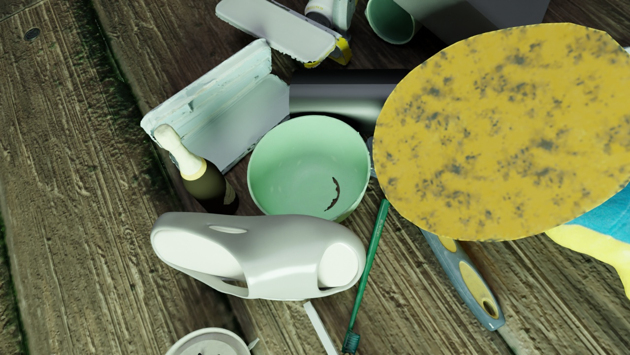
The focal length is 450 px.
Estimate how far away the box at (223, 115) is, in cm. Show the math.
Opposite edges: (146, 133), (270, 48)
True span parallel to the image plane ≈ 21.2 cm
Span in pixels = sqrt((270 - 146)^2 + (133 - 48)^2) = 150 px
Distance from the camera = focal length * true span / span in pixels = 450 * 21.2 / 150 = 63.6 cm
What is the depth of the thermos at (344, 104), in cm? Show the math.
Opposite edges: (293, 73), (407, 73)
True span parallel to the image plane ≈ 15.2 cm
Span in pixels = 407 - 293 = 114 px
Distance from the camera = focal length * true span / span in pixels = 450 * 15.2 / 114 = 60.0 cm
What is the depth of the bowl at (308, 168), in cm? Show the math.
Opposite edges: (247, 168), (371, 168)
True span parallel to the image plane ≈ 15.5 cm
Span in pixels = 371 - 247 = 124 px
Distance from the camera = focal length * true span / span in pixels = 450 * 15.5 / 124 = 56.2 cm
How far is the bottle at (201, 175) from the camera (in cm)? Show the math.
Opposite edges: (154, 129), (235, 213)
True span parallel to the image plane ≈ 13.8 cm
Span in pixels = sqrt((235 - 154)^2 + (213 - 129)^2) = 117 px
Distance from the camera = focal length * true span / span in pixels = 450 * 13.8 / 117 = 53.1 cm
